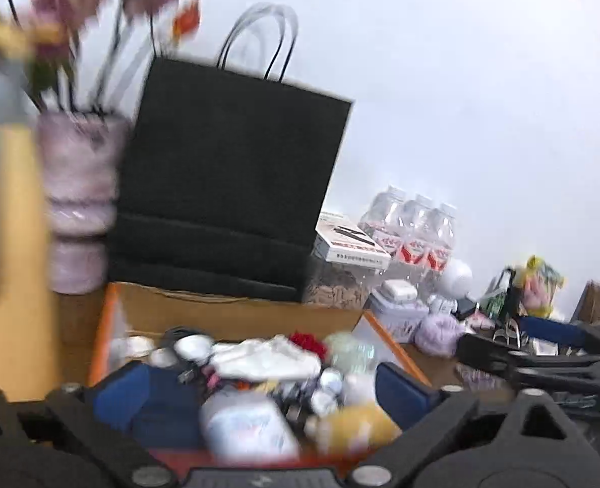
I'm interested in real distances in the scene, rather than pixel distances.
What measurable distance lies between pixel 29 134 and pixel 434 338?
58.5 centimetres

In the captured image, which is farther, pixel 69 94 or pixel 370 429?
pixel 69 94

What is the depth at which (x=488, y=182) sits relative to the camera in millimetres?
682

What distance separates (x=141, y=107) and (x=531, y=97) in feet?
2.359

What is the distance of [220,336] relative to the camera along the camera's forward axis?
1.435 ft

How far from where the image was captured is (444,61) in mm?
560

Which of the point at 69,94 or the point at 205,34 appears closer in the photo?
the point at 69,94

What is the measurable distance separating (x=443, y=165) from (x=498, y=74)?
8.76 inches

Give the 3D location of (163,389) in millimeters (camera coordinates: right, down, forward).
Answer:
(-125, 133, 312)

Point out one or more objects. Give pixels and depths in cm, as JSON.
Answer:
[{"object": "pale jar", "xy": [247, 428], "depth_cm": 28.1}, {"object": "black paper bag", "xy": [232, 186], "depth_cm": 45.0}]

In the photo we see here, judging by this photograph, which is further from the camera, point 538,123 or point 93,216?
point 538,123

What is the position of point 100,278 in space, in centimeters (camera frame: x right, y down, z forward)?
(-27.0, 4.3, 45.8)

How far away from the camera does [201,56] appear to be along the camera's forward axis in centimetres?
46.6

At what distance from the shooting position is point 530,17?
1.823 ft

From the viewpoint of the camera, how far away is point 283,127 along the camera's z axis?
1.435 feet

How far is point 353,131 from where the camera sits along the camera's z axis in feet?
1.884

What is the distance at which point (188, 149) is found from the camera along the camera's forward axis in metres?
0.420

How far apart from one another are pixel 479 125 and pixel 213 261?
0.535m
